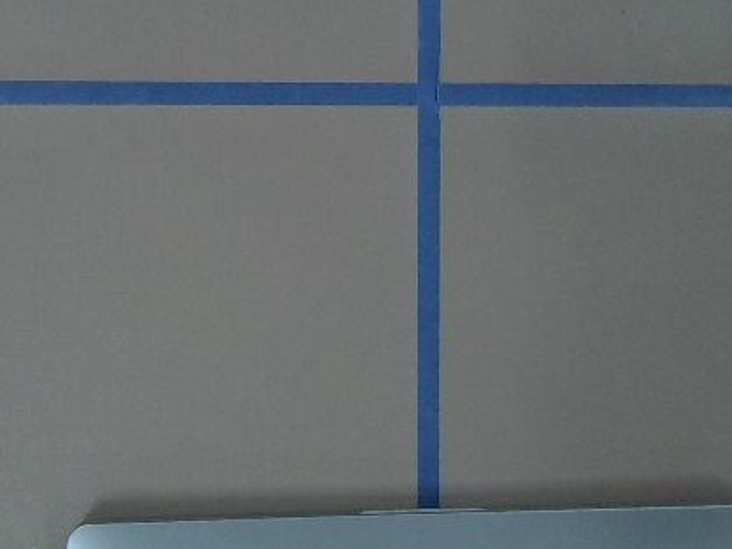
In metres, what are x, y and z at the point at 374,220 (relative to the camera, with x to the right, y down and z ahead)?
(0.004, -0.024, 0.360)

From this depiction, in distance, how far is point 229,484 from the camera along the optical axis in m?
0.36

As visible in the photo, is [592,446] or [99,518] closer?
[99,518]

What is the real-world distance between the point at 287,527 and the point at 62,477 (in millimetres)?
101

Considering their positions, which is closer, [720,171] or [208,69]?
[208,69]

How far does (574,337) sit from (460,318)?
5.2 centimetres

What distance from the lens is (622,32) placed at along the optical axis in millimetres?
370

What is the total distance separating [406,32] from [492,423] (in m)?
0.18

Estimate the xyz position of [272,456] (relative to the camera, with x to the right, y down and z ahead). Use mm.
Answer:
(-41, 81, 361)

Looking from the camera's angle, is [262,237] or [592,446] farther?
[592,446]

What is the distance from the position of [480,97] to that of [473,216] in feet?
0.17

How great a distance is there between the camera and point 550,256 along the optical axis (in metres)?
0.37

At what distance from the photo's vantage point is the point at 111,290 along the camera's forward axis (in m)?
0.35

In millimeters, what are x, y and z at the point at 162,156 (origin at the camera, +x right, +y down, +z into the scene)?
(-88, -51, 347)

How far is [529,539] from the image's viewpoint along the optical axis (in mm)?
366

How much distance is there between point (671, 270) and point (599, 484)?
102 mm

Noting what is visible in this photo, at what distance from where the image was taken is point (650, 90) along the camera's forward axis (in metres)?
0.37

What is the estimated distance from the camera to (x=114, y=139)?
1.127ft

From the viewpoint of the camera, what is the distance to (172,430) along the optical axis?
1.162 feet

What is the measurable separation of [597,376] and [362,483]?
0.12 m

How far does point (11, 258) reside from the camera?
1.118ft
